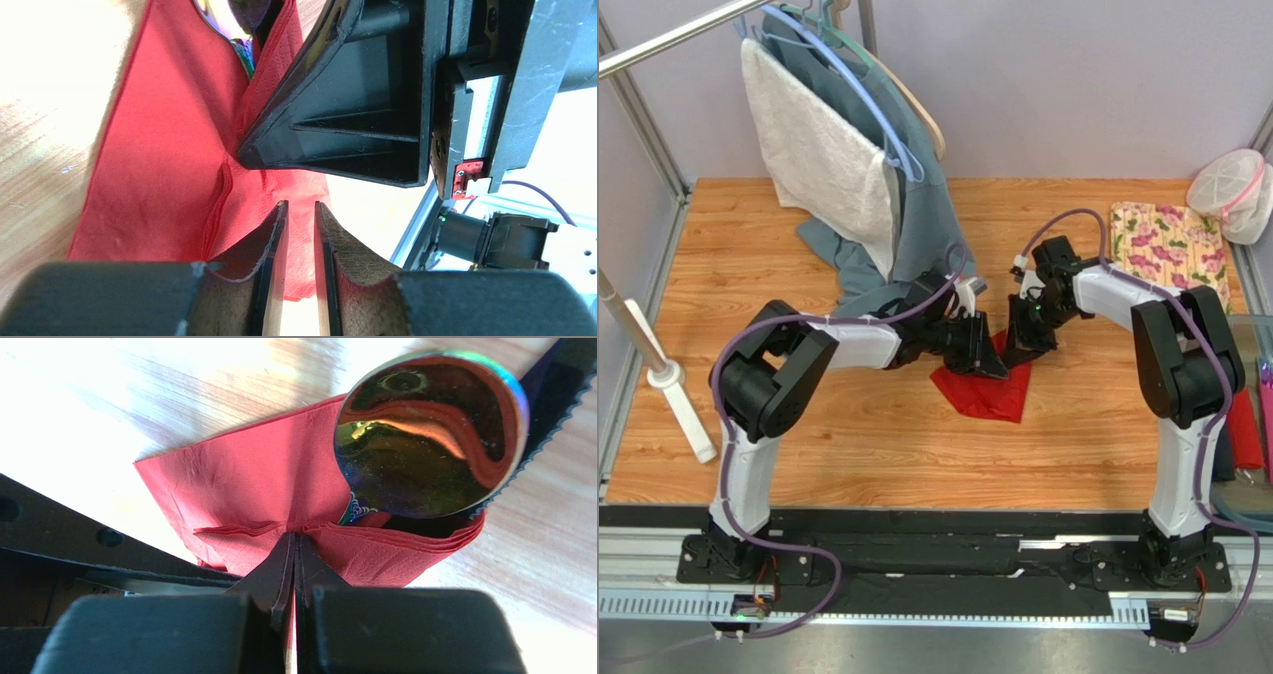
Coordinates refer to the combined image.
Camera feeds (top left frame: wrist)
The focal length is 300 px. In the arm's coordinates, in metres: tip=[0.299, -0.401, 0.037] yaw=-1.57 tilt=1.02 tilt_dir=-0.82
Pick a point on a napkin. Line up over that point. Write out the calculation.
Napkin: at (168, 139)
Spot straight below the gripper: (263, 197)
Gap right in the image ≈ -0.051 m
Gap up in the image ≈ 0.037 m
Image right, in the arm's axes = (cos(yaw), sin(yaw)) = (cos(-1.57), sin(-1.57)) = (0.001, -1.000)
Image up, in the arm's axes = (-sin(yaw), cos(yaw)) = (1.000, 0.001)
Move = gap right · image right + gap up · image up = -0.051 · (0.001, -1.000) + 0.037 · (1.000, 0.001) = (0.037, 0.051) m
Target = tip + move = (0.299, -0.401) + (0.037, 0.051) = (0.336, -0.350) m
Length of the move = √(0.037² + 0.051²) = 0.063 m
Lined up before moving (within 0.02 m)? 0.063 ≥ 0.02, so no
